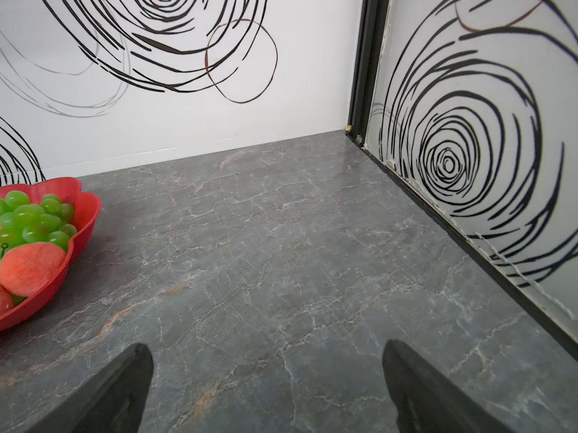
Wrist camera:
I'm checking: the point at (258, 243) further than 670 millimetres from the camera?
nope
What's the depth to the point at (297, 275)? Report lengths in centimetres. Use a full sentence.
The distance from the camera to the point at (297, 275) is 23.8 centimetres.
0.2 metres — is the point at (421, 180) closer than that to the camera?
nope
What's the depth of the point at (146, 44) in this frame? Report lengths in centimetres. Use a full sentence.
The distance from the camera to the point at (146, 44) is 36.1 centimetres.
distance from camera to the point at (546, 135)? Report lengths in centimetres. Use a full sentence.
The camera is separated from the point at (546, 135) by 23.2 centimetres.
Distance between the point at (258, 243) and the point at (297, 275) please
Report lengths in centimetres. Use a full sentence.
The vector from the point at (258, 243) to the point at (297, 275) has a length of 5.8 centimetres.
